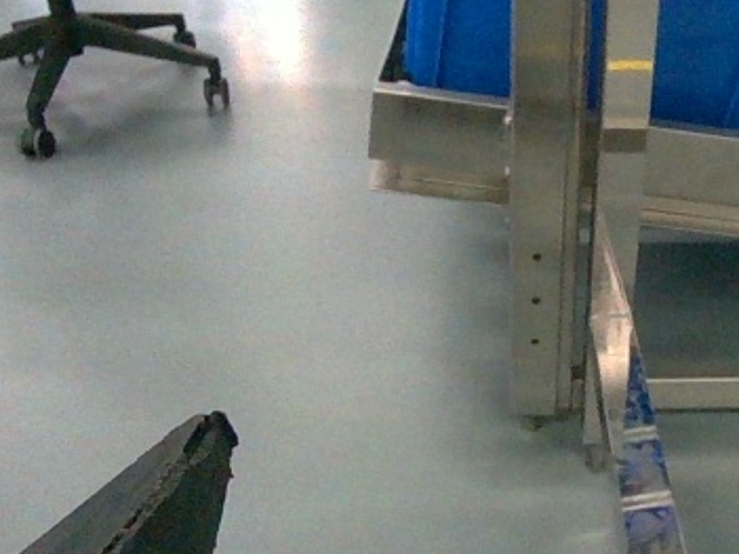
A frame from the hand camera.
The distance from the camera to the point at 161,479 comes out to 9.1 cm.
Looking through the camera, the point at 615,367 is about 68.4 cm away.
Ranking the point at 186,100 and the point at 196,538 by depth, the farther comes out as the point at 186,100.
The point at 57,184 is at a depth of 152.3 cm.
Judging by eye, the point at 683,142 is 76.0 cm from the camera.
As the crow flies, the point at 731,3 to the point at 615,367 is 35.7 cm.
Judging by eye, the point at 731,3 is 72.9 cm from the camera.
